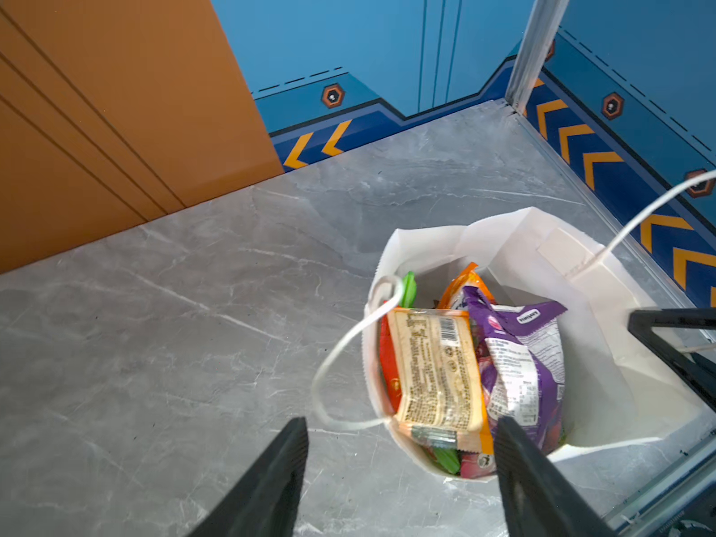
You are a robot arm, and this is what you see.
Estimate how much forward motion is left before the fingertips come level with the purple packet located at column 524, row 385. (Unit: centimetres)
roughly 10.8 cm

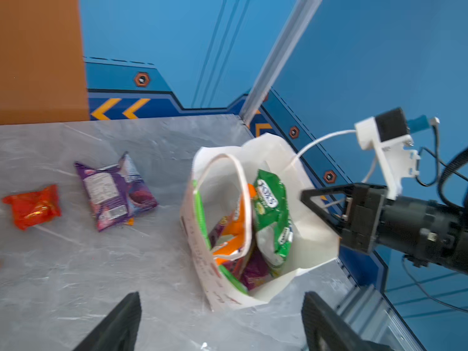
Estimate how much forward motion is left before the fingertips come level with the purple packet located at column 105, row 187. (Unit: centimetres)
roughly 33.2 cm

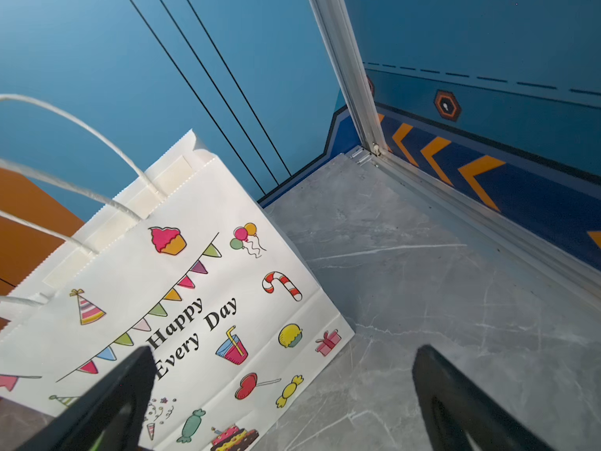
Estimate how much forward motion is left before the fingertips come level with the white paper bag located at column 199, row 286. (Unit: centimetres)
roughly 9.7 cm

